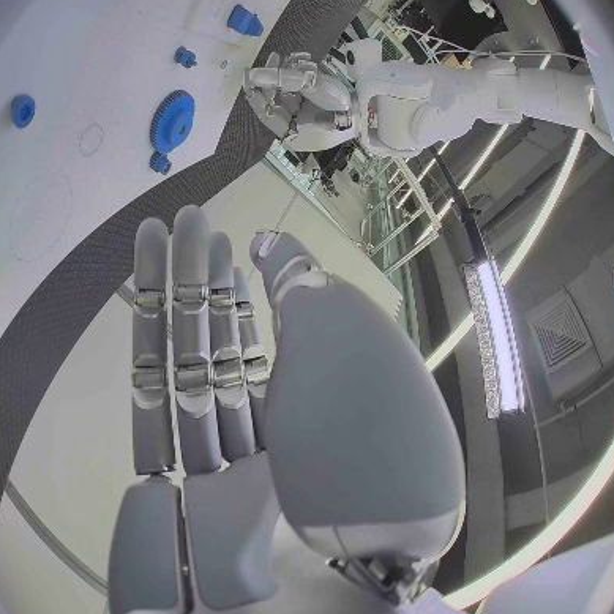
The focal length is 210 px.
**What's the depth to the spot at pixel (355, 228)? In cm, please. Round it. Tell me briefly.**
The spot at pixel (355, 228) lies at roughly 283 centimetres from the camera.

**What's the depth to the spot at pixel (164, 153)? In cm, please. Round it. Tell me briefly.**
The spot at pixel (164, 153) lies at roughly 20 centimetres from the camera.

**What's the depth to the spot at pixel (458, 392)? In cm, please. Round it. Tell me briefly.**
The spot at pixel (458, 392) lies at roughly 195 centimetres from the camera.

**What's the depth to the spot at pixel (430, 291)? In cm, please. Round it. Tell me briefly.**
The spot at pixel (430, 291) lies at roughly 265 centimetres from the camera.

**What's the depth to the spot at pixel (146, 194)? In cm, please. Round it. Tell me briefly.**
The spot at pixel (146, 194) lies at roughly 23 centimetres from the camera.

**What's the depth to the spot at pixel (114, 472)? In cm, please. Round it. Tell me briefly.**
The spot at pixel (114, 472) lies at roughly 52 centimetres from the camera.

